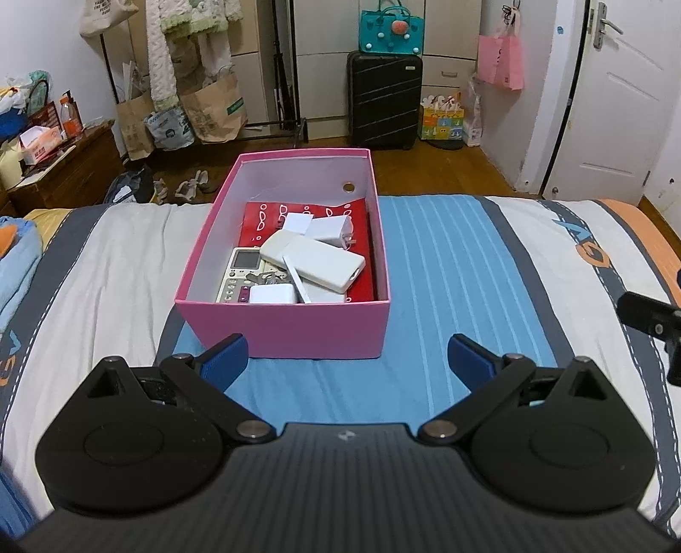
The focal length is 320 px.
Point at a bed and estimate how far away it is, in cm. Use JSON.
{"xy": [447, 264], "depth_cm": 43.8}
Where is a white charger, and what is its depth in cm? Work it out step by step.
Pixel: (327, 232)
Opposite edges: (310, 221), (352, 235)
Apparent size = sqrt((352 - 310)^2 + (235 - 221)^2) = 44 px
Actual size: about 6.4 cm
Distance = focal length * actual size / apparent size = 320 * 6.4 / 44 = 46.5 cm
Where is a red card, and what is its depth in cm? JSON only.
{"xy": [264, 217], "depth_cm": 49.0}
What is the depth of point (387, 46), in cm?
121.5
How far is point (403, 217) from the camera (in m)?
0.517
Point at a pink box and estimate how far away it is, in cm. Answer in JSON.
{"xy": [289, 326], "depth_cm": 28.7}
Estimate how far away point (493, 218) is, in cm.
50.9
